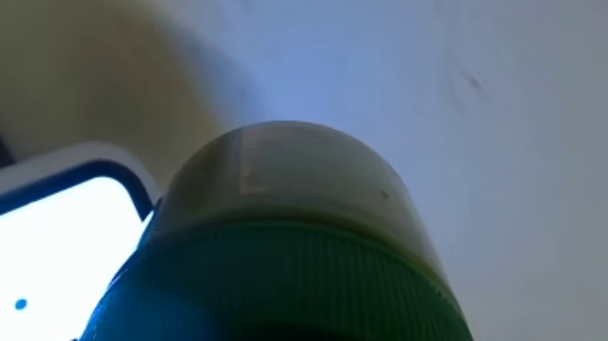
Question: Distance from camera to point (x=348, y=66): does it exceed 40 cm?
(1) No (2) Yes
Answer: 1

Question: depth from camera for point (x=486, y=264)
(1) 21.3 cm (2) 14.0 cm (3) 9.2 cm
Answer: 1

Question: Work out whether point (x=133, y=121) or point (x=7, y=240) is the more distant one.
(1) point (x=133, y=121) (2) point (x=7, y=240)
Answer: 1

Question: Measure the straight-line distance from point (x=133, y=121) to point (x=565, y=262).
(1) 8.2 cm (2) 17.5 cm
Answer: 2

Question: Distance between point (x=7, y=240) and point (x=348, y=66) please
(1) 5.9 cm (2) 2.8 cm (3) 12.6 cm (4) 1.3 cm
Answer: 3

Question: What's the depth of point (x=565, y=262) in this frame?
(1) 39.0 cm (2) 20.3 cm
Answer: 2

